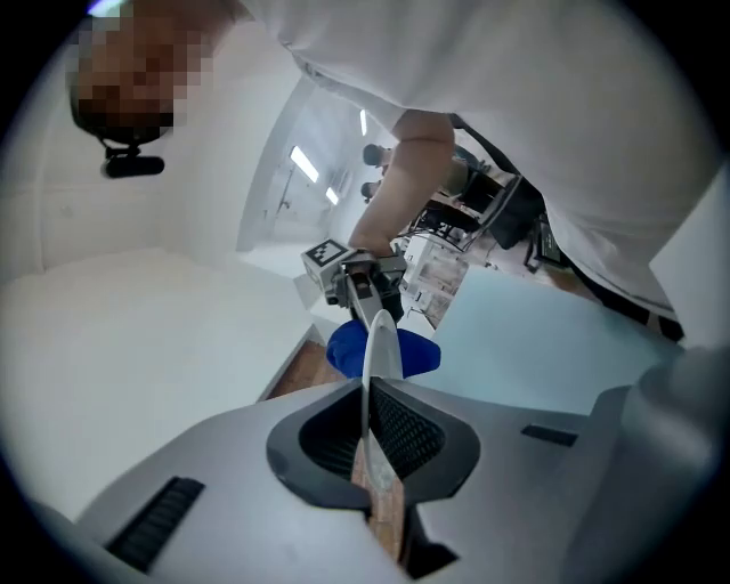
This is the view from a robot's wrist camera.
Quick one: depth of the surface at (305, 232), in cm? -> 388.3 cm
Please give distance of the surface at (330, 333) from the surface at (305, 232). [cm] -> 354.6 cm
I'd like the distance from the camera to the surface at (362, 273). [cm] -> 24.9 cm
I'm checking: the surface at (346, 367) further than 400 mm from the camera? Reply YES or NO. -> NO
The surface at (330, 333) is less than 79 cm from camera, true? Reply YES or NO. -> NO
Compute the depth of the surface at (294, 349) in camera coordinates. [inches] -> 30.0 in
